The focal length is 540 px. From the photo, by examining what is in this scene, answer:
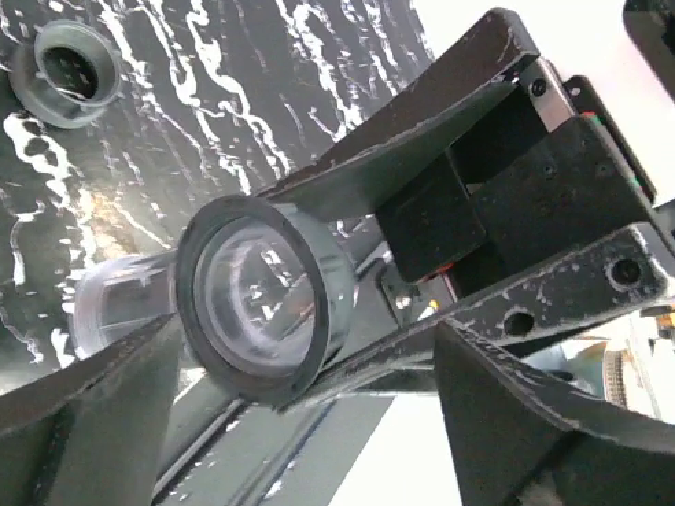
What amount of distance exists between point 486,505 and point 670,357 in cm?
153.4

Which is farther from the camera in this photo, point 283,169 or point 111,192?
point 283,169

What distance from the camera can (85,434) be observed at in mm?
84

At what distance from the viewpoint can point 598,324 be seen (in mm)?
163

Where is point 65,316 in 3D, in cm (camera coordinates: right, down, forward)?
(-15.9, 3.7, 30.4)

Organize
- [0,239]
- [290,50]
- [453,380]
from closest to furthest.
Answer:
[453,380], [0,239], [290,50]

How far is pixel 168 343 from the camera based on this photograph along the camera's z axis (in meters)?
0.134

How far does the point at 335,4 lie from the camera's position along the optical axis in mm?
572

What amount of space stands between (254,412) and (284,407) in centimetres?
23.5

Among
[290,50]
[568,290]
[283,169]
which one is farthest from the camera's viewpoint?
[290,50]

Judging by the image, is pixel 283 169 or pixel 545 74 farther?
pixel 283 169

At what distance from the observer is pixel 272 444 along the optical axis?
405 mm

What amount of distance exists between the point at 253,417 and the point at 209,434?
3.9cm

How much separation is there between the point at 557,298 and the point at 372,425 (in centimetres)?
37.2

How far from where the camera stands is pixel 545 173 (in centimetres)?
17.8

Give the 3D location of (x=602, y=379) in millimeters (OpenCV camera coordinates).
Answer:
(410, 196, 841)

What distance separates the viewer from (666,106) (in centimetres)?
16.1

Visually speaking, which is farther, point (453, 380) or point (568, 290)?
point (568, 290)

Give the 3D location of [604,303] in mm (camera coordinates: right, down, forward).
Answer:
(75, 14, 153)

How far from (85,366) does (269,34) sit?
0.442 metres

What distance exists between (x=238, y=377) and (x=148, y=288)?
56mm

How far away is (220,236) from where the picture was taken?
7.23 inches

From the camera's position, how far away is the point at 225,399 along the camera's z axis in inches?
15.20
